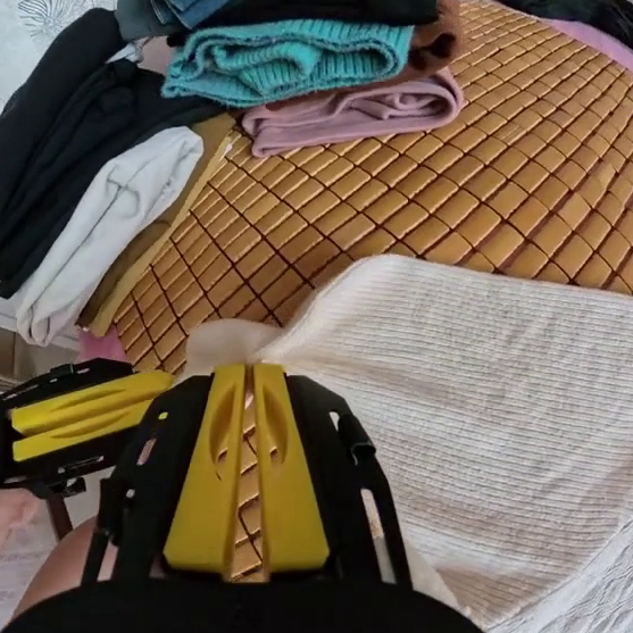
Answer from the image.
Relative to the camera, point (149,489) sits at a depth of 59 mm.
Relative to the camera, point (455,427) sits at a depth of 120 mm.
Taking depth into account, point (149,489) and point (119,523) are 11 mm apart.
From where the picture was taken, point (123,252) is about 215 mm away.
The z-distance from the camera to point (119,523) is 51 mm.
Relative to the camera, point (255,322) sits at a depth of 163 mm.
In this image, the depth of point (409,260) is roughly 153 mm.
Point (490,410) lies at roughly 119 mm from the camera.
